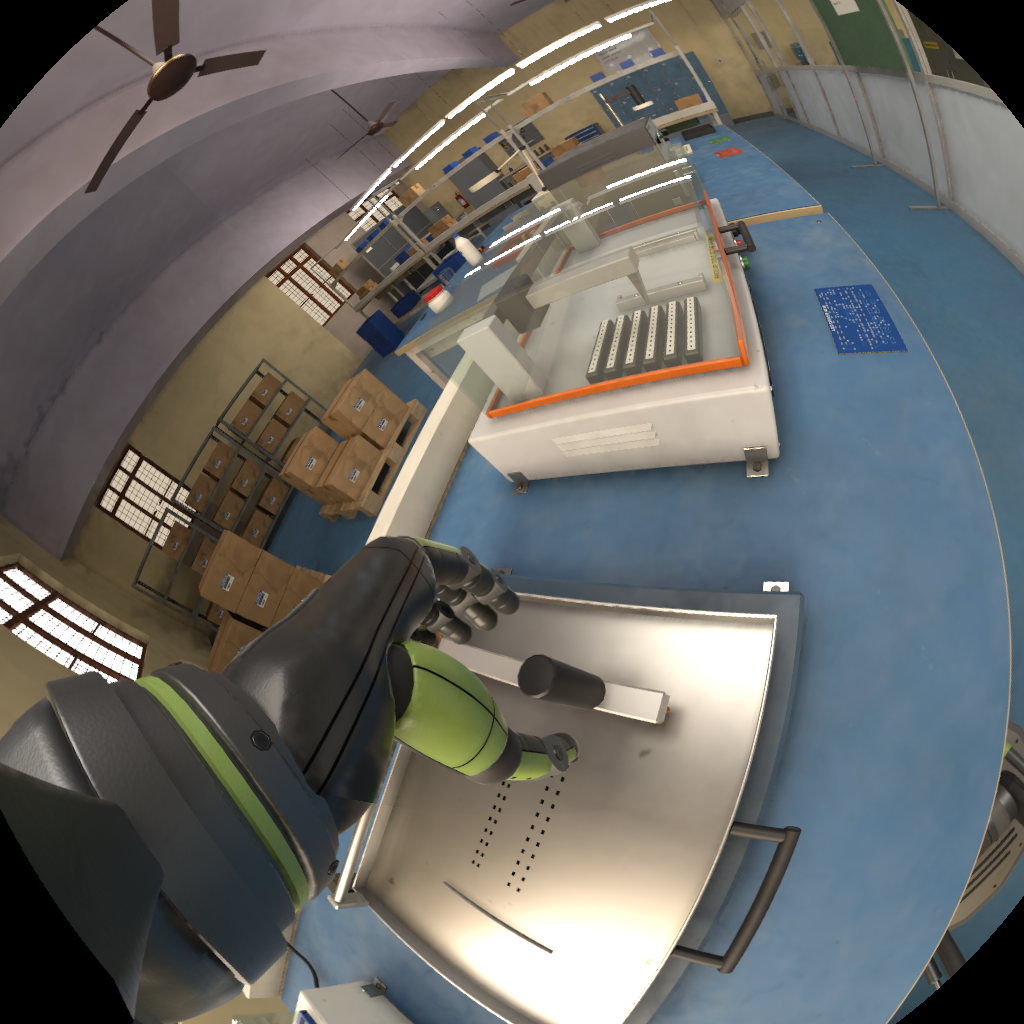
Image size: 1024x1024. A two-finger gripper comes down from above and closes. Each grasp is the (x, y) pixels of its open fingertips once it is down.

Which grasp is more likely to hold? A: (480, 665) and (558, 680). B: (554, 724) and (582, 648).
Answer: B

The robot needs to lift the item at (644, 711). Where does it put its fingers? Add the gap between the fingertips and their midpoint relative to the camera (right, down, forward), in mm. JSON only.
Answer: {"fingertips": [[569, 745], [584, 629]], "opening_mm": 68, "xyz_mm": [37, 97, 198]}

